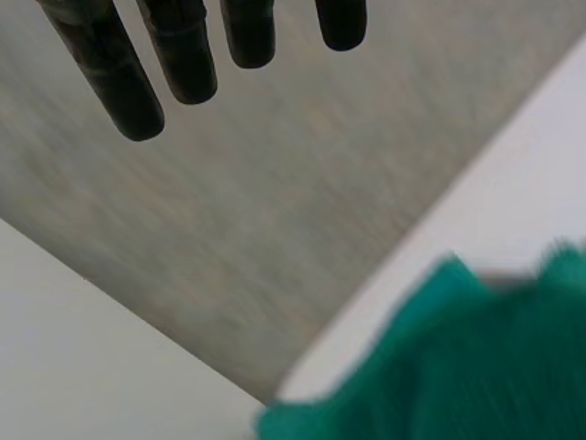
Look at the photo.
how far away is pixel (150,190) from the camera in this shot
Roughly 53.1 cm.
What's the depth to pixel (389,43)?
Roughly 54.1 cm.
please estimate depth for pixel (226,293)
Roughly 55.6 cm.
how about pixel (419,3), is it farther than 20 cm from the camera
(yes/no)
Yes.
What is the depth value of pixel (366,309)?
Roughly 53.4 cm.
